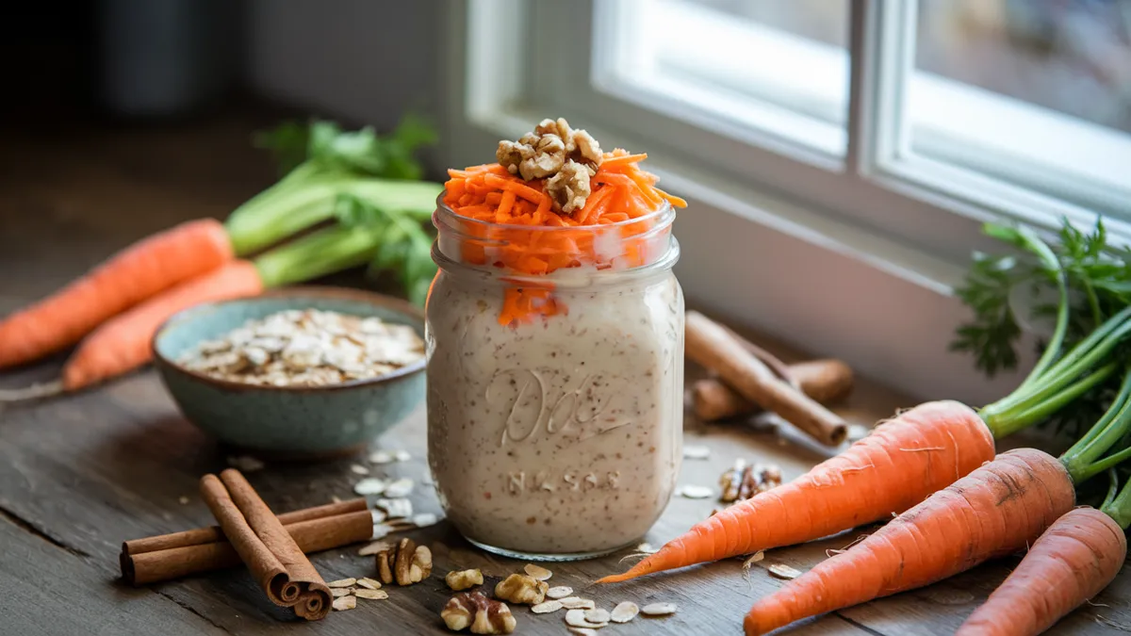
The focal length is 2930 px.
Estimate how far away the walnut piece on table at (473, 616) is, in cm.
94.9
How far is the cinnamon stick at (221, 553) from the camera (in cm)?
98.5
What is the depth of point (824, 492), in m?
0.999
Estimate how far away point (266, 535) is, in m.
0.965
